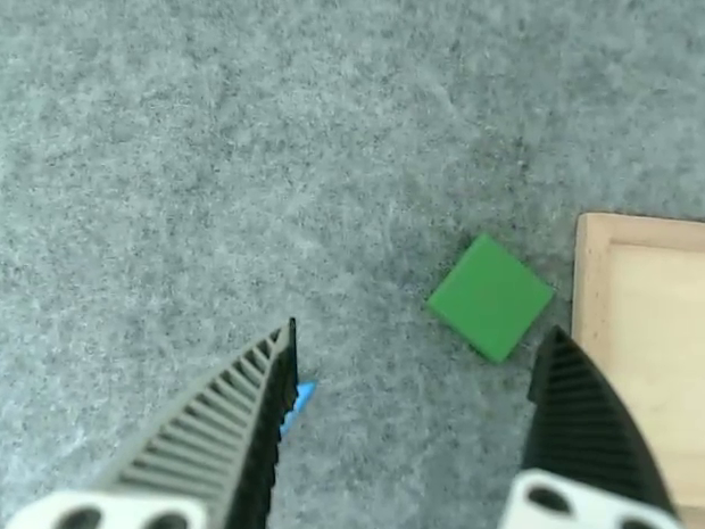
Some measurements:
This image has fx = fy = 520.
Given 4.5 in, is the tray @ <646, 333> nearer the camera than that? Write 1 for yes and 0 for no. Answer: 0
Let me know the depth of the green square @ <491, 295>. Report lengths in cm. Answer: 18.0
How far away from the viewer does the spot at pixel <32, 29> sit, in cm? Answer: 16.9
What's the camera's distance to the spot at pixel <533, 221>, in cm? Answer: 19.1
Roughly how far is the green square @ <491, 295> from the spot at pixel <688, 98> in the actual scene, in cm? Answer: 10.7
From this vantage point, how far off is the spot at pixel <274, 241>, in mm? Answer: 180
